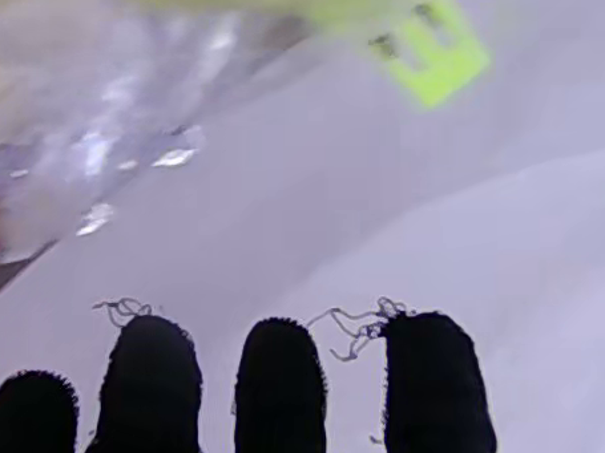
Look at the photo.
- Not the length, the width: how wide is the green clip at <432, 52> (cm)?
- 4.5 cm
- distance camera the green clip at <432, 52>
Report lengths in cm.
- 36.3 cm
